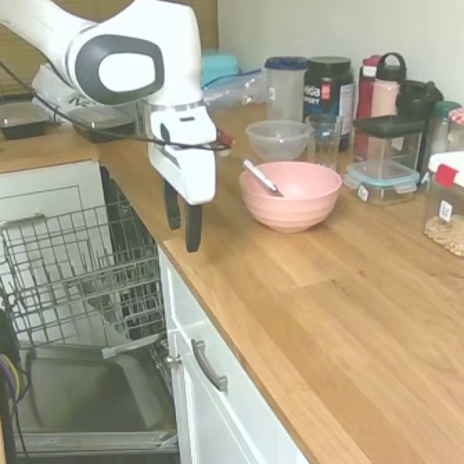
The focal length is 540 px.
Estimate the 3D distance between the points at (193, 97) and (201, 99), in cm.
1.9
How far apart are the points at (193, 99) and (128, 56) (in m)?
0.111
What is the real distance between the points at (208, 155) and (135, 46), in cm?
16.2
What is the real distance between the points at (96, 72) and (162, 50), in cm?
9.1
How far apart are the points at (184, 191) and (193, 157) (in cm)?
5.6
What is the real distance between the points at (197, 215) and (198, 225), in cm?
1.8
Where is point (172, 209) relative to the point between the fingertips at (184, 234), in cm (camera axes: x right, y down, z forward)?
-2.3, -4.2, 1.6
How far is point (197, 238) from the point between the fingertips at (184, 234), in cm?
5.1
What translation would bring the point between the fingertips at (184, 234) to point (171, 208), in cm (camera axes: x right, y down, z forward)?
-2.5, -4.4, 1.4
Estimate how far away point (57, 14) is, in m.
0.714
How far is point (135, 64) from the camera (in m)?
0.665
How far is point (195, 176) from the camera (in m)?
0.726
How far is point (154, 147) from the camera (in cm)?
84.9
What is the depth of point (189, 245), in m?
0.827
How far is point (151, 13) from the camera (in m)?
0.675
